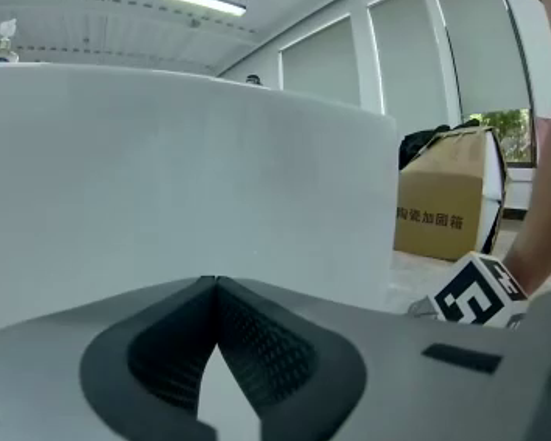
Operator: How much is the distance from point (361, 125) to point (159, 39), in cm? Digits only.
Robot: 480
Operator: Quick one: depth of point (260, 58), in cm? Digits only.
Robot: 388
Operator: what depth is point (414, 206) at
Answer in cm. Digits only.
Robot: 129
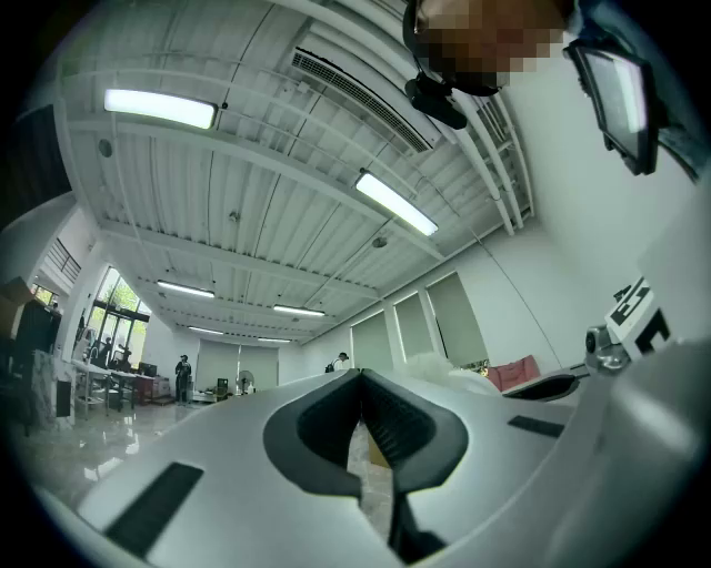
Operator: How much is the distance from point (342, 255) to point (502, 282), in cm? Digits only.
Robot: 263
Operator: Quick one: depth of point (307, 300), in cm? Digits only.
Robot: 375
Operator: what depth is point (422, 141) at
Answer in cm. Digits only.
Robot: 112
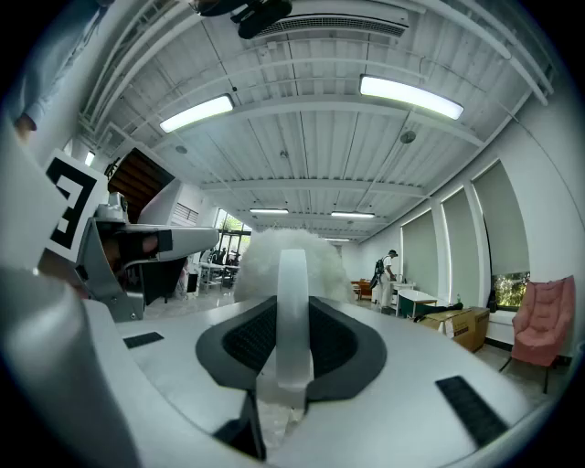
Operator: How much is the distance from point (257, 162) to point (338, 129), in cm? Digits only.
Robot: 162
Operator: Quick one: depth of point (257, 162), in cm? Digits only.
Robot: 255
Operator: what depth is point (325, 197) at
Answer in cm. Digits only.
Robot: 362
